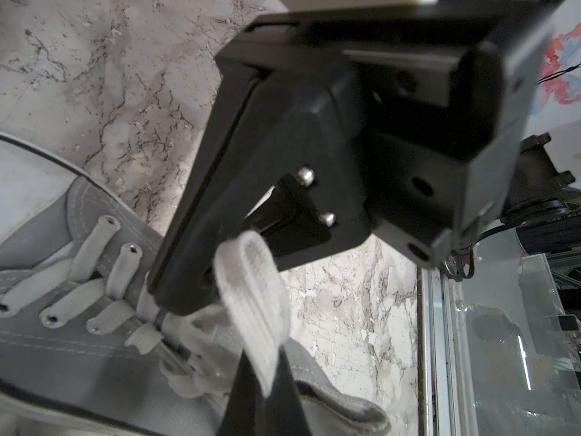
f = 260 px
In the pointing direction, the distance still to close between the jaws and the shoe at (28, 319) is 1.0 cm.
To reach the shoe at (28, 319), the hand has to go left.
